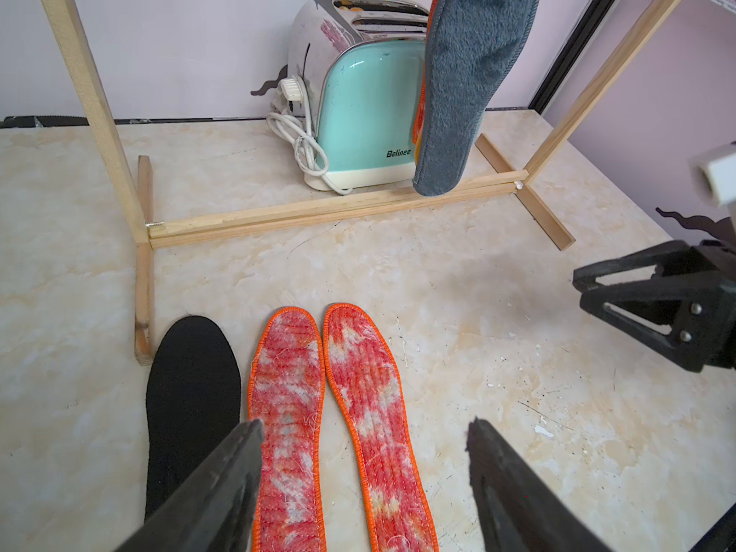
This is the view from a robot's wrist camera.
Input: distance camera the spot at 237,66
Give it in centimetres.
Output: about 49.2 cm
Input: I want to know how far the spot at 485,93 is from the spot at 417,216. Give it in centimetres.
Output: about 20.6 cm
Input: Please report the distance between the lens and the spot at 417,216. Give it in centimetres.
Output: about 48.8 cm
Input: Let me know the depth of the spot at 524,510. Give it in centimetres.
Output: about 6.8 cm
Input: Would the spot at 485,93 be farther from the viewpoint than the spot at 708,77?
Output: no
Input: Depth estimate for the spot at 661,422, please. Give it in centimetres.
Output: about 39.1 cm
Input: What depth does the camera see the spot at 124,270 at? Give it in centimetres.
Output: about 33.3 cm
